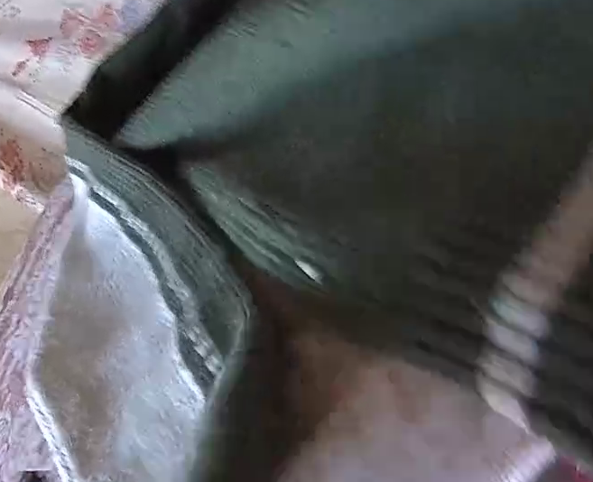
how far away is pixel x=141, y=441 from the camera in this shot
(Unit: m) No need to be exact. 0.17 m from the camera.
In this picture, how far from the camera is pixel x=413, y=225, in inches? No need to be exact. It's 5 in away.
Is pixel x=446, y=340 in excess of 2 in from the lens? yes
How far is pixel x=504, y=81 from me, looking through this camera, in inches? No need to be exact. Maybe 5 in.
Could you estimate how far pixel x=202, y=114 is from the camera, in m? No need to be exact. Close to 0.22 m.
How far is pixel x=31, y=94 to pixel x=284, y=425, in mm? Approximately 912 mm.
